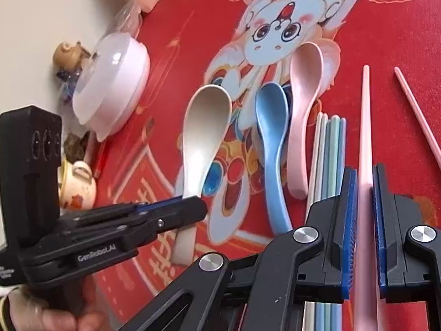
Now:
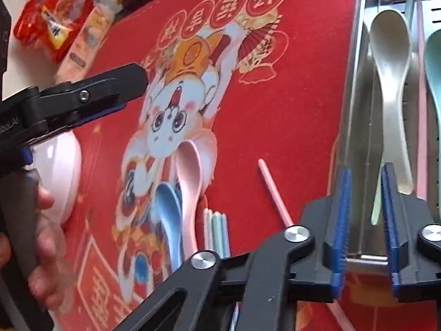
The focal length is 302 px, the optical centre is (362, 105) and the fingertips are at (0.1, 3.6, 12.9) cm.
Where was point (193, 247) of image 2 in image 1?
[301, 150]
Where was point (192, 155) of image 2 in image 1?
[313, 57]
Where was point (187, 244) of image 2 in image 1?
[295, 145]
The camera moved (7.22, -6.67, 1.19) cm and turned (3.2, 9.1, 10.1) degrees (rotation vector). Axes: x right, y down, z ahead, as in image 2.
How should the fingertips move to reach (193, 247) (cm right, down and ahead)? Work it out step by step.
Same point in image 1: (301, 150)
Lens distortion: too large to triangulate
Depth by eye ≈ 21.4 cm
Right of the camera ≈ -15.0 cm
Down from the camera ≈ 12.6 cm
Offset = (right, down, depth) − fingertips = (-15.0, 12.6, 21.4) − (0.1, 3.6, 12.9) = (-15.1, 9.0, 8.5) cm
Would closing now pinch that exact spot? no
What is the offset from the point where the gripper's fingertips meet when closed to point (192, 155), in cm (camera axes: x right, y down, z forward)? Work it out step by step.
Same point in image 1: (313, 57)
Lens distortion: too large to triangulate
Depth by eye ≈ 26.1 cm
Right of the camera ≈ -16.9 cm
Down from the camera ≈ 4.9 cm
Offset = (right, down, depth) − fingertips = (-16.9, 4.9, 26.1) − (0.1, 3.6, 12.9) = (-17.0, 1.3, 13.2) cm
Would closing now pinch that exact spot? no
